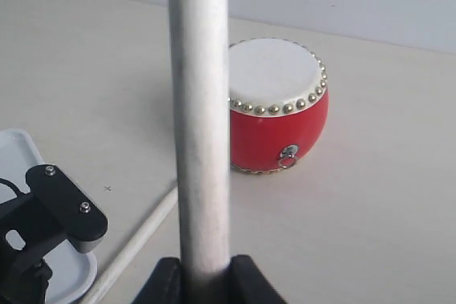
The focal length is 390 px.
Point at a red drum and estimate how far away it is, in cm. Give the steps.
Location: (278, 88)
Edge pixels: (278, 39), (280, 169)
Size in pixels = √((280 - 278)² + (169 - 39)²) = 130 px
Physical size ≈ 14.0 cm
Depth = focal length × physical size / size in pixels = 390 × 14.0 / 130 = 42.0 cm
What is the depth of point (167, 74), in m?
0.576
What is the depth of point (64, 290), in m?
0.378
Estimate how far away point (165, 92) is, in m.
0.551
